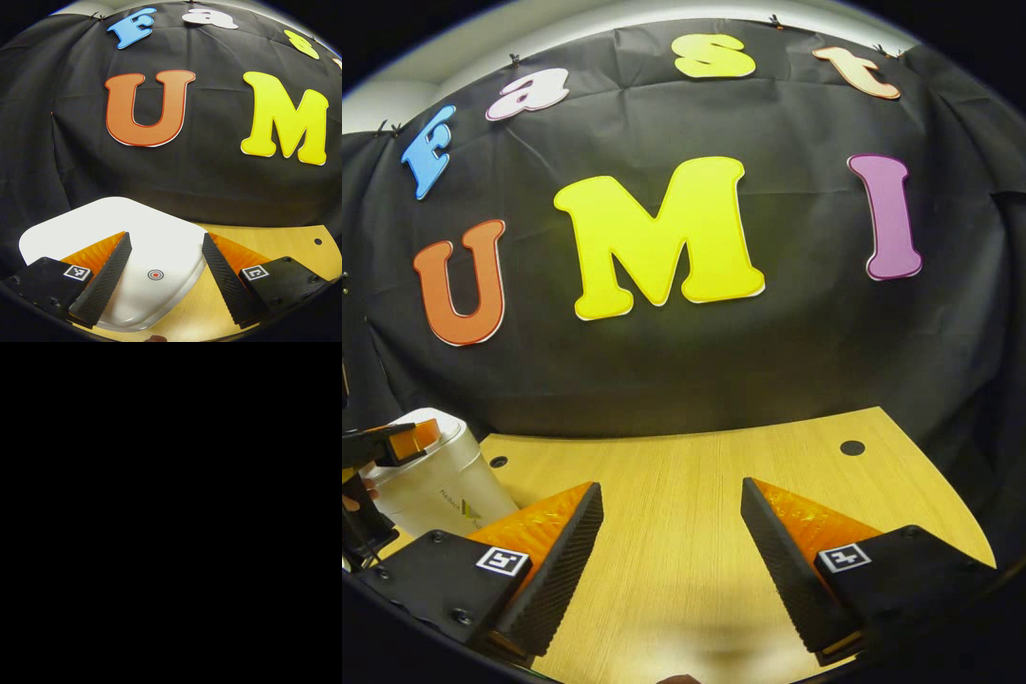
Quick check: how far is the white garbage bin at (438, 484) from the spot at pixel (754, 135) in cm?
84.1
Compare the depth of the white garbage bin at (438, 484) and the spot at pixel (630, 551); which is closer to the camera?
white garbage bin at (438, 484)
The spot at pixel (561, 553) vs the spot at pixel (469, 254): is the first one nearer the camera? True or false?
True.
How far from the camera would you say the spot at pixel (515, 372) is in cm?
64.2
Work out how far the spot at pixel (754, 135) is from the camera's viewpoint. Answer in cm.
46.1
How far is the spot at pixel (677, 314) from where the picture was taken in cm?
58.6
